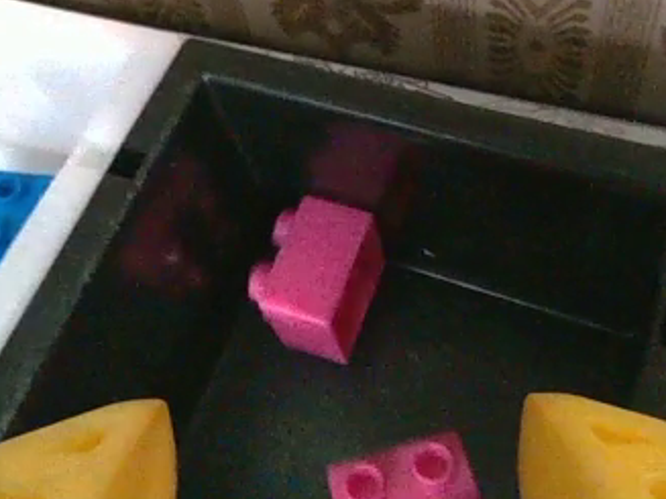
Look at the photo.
If this image were projected onto a see-through screen, is the black bin seen at (638, 237) on the right or left for viewers behind the screen?
left

If this photo were placed immediately to the right of another photo, would the black bin seen at (638, 237) be closer to the join than to this photo's outer edge?
no

